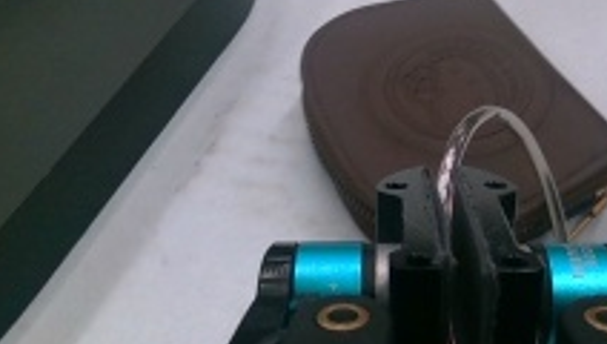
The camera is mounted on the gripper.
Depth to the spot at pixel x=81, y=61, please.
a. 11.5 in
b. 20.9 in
a

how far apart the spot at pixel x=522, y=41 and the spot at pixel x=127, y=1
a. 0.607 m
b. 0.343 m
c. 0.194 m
c

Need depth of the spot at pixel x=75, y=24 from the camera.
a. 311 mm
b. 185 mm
a

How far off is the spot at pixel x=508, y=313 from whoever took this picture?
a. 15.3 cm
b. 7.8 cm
b

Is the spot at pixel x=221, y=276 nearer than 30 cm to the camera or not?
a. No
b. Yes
b

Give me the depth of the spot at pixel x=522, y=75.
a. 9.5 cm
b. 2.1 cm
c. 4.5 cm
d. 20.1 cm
d

